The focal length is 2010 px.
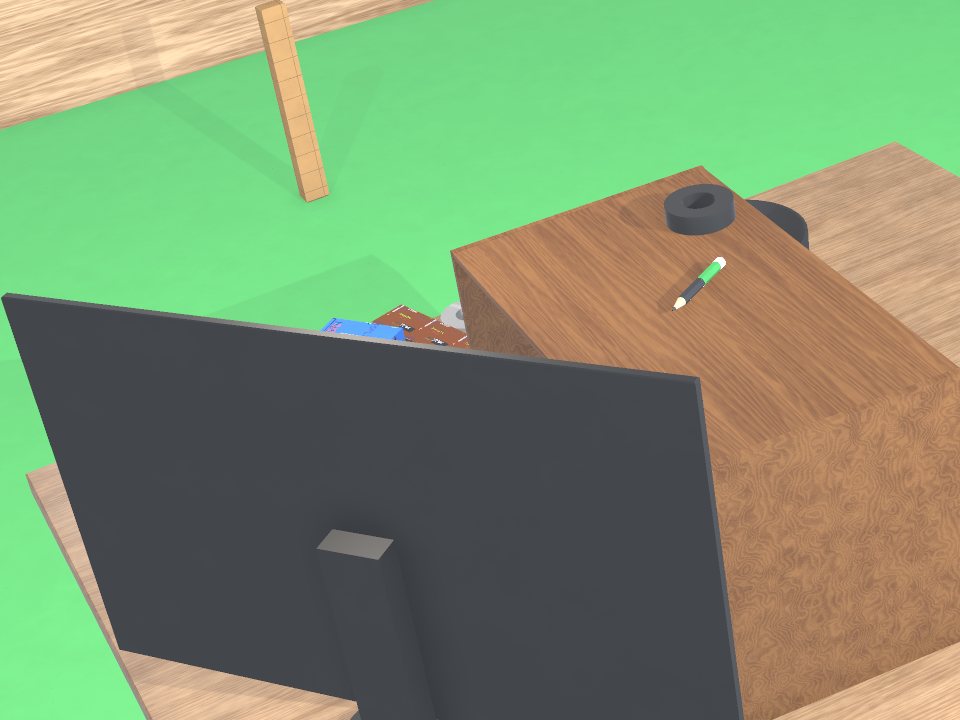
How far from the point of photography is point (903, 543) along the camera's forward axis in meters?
1.662

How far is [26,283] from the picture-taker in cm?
439.6

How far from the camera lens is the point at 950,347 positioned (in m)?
2.129

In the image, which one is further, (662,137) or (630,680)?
(662,137)

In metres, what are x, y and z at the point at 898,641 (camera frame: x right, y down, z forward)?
(0.356, 0.239, 1.711)

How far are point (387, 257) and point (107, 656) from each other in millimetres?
1273

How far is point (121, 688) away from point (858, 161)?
56.57 inches

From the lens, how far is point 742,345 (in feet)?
5.541

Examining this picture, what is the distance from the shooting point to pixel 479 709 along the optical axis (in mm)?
1591

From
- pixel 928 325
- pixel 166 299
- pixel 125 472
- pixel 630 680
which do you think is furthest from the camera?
pixel 166 299

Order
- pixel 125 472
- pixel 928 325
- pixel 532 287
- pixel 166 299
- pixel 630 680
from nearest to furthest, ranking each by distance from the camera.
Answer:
pixel 630 680 < pixel 125 472 < pixel 532 287 < pixel 928 325 < pixel 166 299

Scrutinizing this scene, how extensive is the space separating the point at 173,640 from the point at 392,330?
617 mm

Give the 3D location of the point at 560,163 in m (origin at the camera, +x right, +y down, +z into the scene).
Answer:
(0.178, -0.435, 4.459)

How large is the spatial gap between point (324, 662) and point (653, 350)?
380 millimetres

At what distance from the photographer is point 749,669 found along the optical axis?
1660 millimetres

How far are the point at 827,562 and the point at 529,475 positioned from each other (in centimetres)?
33.7

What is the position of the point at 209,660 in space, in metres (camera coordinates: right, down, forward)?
(-0.231, 0.257, 1.718)

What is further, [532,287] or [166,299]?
[166,299]

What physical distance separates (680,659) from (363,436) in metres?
0.282

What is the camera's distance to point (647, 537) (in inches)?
55.40

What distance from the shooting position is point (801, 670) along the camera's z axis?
1.683 meters

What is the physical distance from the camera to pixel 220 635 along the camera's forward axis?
1692 millimetres
